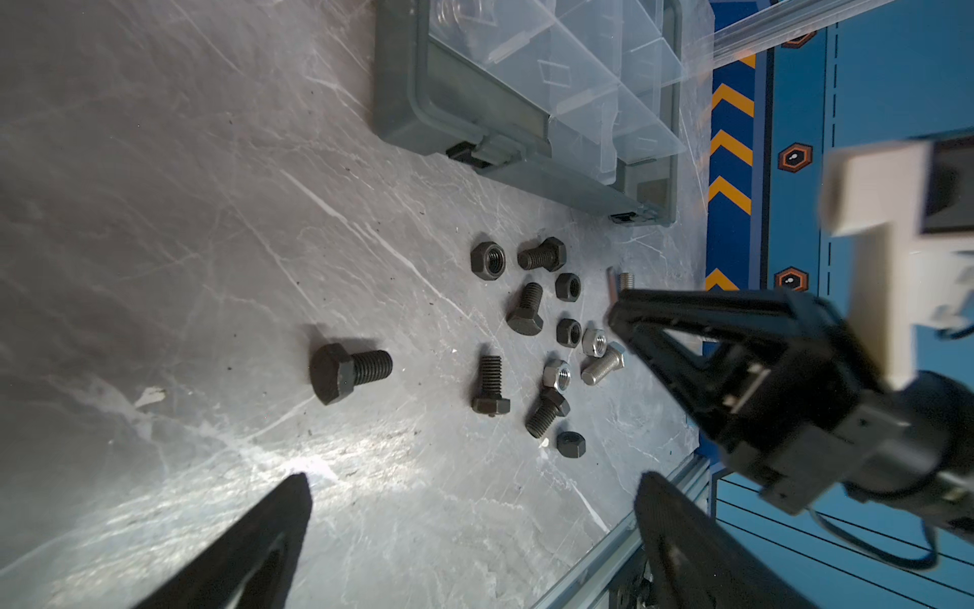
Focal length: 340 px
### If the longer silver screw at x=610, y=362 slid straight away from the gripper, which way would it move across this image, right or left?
right

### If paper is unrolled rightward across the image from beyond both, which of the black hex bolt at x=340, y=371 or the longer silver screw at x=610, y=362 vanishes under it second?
the longer silver screw

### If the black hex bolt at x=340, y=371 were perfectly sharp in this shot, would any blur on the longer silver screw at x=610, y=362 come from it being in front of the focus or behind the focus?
behind the focus

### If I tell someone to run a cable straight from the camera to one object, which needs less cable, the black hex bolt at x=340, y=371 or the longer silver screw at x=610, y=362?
the black hex bolt

